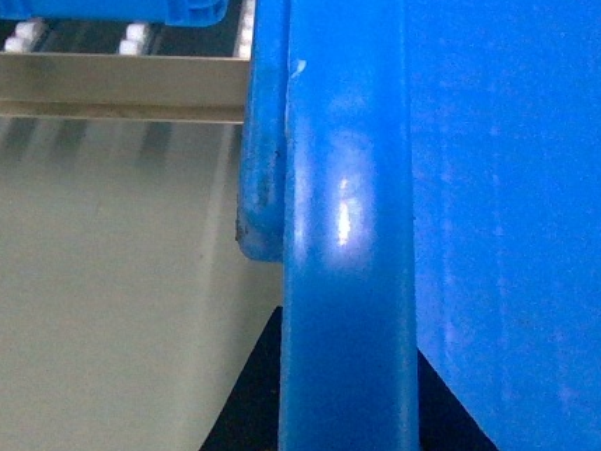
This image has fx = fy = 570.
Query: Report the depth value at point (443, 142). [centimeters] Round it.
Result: around 24 cm
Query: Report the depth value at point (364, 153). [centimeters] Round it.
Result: around 7 cm
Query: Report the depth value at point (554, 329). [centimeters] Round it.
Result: around 22 cm
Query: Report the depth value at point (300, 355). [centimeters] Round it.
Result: around 7 cm
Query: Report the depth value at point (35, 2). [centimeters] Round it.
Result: around 70 cm
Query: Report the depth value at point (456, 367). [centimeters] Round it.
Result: around 22 cm
